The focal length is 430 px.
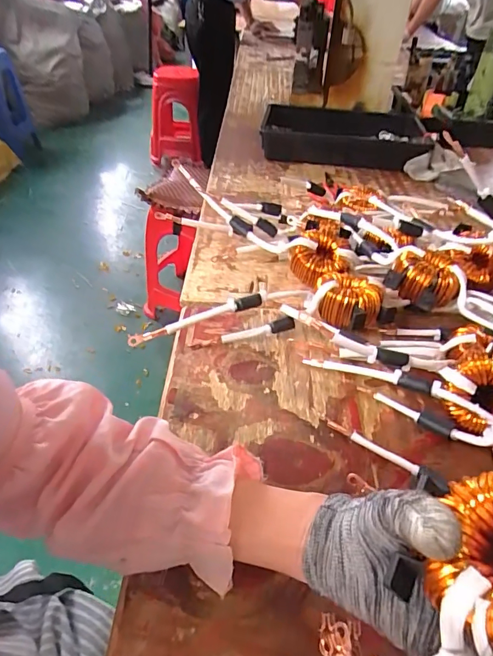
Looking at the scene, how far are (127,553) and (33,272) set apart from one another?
177.9 centimetres

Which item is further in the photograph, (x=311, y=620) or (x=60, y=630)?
(x=60, y=630)

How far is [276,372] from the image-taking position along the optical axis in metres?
0.45

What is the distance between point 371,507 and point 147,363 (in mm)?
1294

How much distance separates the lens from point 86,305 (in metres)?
1.63

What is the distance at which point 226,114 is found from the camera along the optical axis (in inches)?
50.21

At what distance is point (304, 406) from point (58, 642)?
0.965ft

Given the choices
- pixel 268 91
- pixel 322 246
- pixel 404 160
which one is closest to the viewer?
pixel 322 246

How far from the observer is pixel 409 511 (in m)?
0.19

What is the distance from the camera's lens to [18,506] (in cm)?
27.7

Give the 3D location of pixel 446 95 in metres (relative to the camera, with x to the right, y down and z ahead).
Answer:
(0.492, -0.568, 1.090)

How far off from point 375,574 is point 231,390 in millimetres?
237

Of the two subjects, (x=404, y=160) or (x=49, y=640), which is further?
(x=404, y=160)

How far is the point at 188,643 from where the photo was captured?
262mm

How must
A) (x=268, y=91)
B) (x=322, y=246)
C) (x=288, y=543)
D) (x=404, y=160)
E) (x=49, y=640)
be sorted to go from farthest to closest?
(x=268, y=91), (x=404, y=160), (x=322, y=246), (x=49, y=640), (x=288, y=543)

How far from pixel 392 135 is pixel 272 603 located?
0.98 m

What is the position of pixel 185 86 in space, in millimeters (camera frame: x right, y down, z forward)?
(-326, -1283, 2402)

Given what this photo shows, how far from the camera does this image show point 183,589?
0.29 m

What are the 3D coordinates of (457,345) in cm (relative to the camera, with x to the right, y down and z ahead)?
(21.6, 1.9, 43.2)

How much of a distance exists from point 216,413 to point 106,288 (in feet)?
4.50

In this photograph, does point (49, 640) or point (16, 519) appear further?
point (49, 640)

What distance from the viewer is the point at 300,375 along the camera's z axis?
0.45 meters

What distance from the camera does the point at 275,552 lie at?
0.26 meters
